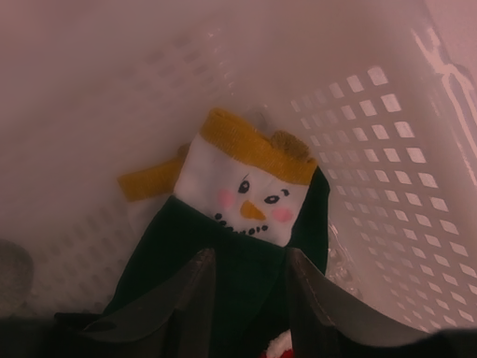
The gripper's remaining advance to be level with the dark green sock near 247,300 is 0.9 centimetres.
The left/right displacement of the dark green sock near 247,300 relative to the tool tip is 0.1 centimetres left.
